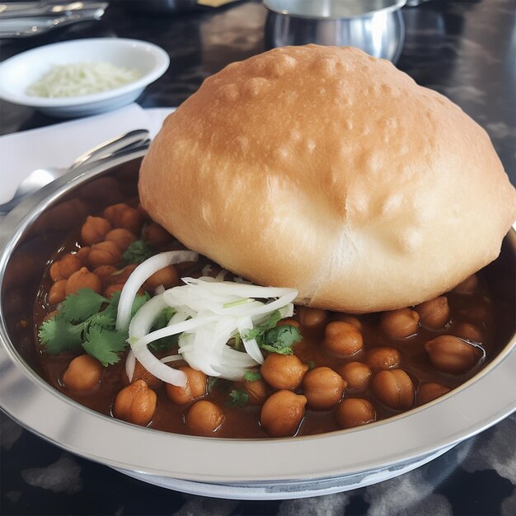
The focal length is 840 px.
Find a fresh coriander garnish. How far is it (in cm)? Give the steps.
Pixel: (87, 326)
Edge pixels: (38, 335), (147, 298)
Size in pixels = sqrt((147 - 38)^2 + (335 - 298)^2) = 115 px
Actual size ≈ 3.8 cm
Depth = focal length * actual size / size in pixels = 840 * 3.8 / 115 = 27.8 cm
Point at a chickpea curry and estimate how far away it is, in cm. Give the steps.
Pixel: (255, 355)
Edge pixels: (35, 316), (476, 372)
Size in pixels = sqrt((476 - 35)^2 + (372 - 316)^2) = 445 px
Actual size ≈ 14.3 cm
Depth = focal length * actual size / size in pixels = 840 * 14.3 / 445 = 27.0 cm
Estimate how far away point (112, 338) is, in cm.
27.1
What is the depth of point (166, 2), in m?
0.657
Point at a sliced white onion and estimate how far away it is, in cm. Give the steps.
Pixel: (199, 321)
Edge pixels: (119, 319), (288, 316)
Size in pixels = sqrt((288 - 119)^2 + (319 - 316)^2) = 169 px
Actual size ≈ 5.4 cm
Depth = focal length * actual size / size in pixels = 840 * 5.4 / 169 = 26.8 cm
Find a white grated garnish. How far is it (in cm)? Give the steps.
Pixel: (82, 79)
Edge pixels: (27, 87), (138, 72)
Size in pixels = sqrt((138 - 27)^2 + (87 - 72)^2) = 112 px
Actual size ≈ 6.4 cm
Depth = focal length * actual size / size in pixels = 840 * 6.4 / 112 = 48.0 cm
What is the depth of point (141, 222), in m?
0.333
